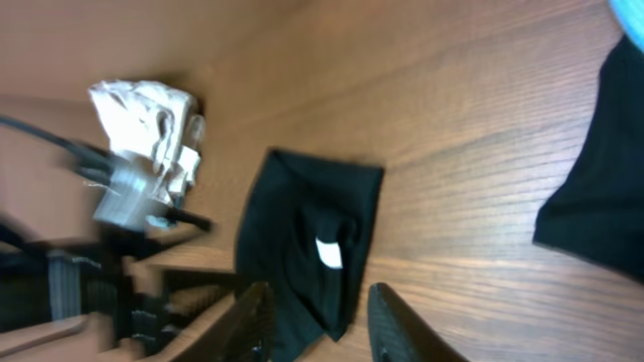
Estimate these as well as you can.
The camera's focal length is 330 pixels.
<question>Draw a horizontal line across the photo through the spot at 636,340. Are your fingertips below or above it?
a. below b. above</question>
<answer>b.</answer>
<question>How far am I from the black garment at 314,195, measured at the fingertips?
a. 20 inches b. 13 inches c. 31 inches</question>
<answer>b.</answer>
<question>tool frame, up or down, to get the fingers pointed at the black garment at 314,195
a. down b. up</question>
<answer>a.</answer>
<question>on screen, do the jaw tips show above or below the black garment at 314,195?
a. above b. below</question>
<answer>b.</answer>
